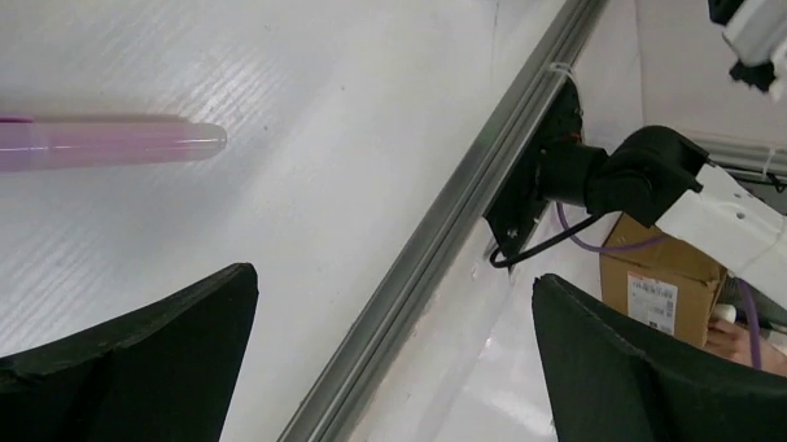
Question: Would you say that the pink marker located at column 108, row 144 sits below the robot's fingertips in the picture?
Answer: No.

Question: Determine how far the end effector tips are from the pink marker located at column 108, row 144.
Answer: Distance is 13.4cm.

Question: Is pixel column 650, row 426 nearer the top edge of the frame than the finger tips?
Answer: No.

